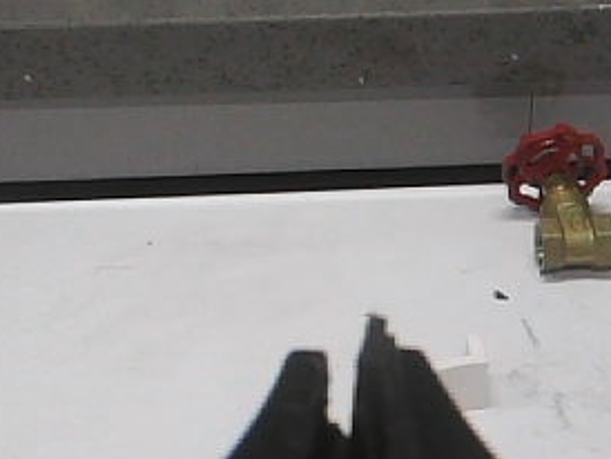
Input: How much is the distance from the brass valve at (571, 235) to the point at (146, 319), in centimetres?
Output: 19
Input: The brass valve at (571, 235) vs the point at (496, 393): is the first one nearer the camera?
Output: nope
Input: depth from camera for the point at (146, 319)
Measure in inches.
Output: 19
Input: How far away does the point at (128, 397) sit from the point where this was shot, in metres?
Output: 0.43
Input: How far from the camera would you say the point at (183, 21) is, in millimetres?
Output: 543
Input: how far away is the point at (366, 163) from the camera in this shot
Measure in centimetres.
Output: 58
